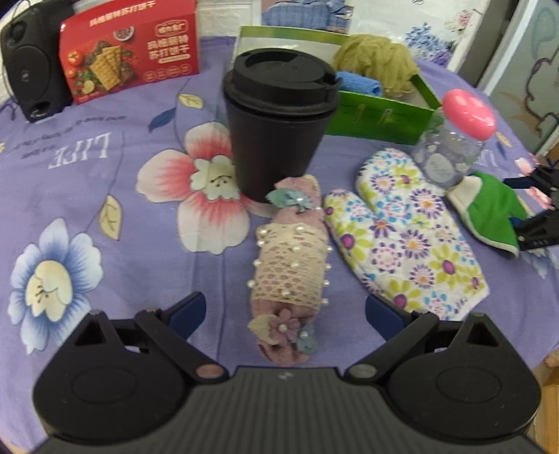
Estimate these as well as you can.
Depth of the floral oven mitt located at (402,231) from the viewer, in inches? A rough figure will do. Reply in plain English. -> In camera coordinates, the floral oven mitt located at (402,231) has a depth of 9 inches.
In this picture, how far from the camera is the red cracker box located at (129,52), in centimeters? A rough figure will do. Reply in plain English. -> The red cracker box located at (129,52) is at a depth of 27 centimeters.
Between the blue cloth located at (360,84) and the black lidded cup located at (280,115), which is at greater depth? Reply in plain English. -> Of the pair the blue cloth located at (360,84) and the black lidded cup located at (280,115), the one farther out is the blue cloth.
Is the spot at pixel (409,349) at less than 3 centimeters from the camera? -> No.
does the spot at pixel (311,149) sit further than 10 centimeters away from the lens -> Yes.
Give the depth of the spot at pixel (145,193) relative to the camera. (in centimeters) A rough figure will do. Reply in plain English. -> The spot at pixel (145,193) sits 23 centimeters from the camera.
